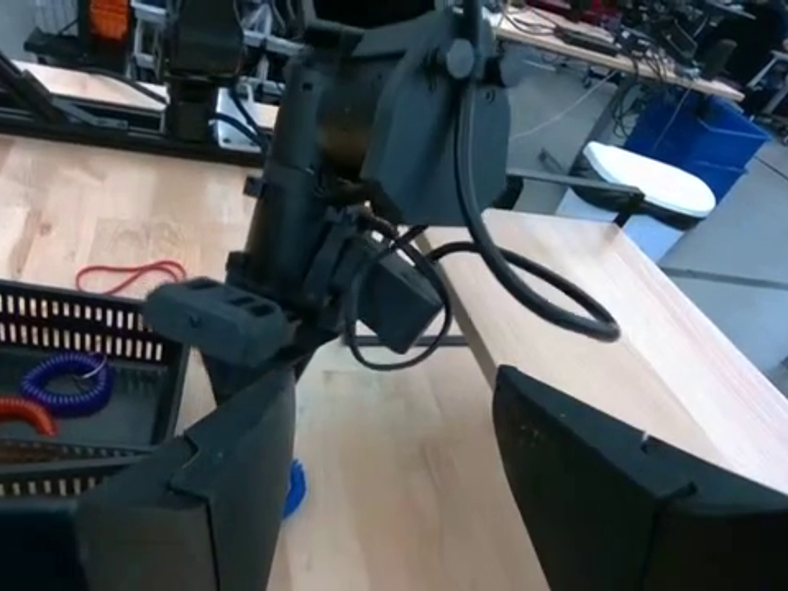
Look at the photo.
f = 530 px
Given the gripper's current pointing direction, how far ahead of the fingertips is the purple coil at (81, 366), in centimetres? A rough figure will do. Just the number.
23
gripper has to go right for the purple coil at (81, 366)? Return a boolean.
False
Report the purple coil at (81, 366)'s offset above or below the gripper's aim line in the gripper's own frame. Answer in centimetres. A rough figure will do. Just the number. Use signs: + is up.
-12
